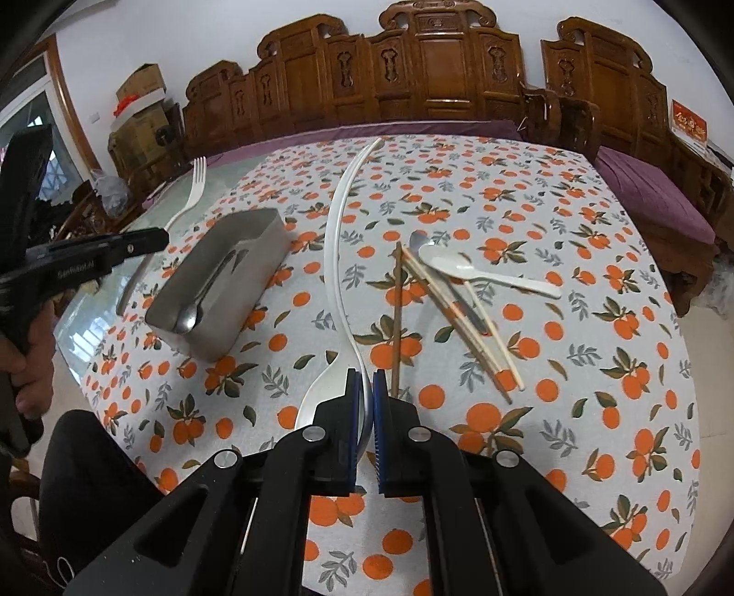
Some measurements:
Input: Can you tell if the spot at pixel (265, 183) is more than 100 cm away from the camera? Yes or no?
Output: no
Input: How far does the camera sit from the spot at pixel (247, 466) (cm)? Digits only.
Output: 6.5
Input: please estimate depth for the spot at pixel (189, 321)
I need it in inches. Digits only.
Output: 12.3
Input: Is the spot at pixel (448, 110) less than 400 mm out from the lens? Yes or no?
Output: no
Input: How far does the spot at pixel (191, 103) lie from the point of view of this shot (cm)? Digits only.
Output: 129.0
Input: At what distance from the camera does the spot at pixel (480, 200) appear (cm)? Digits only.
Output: 36.8
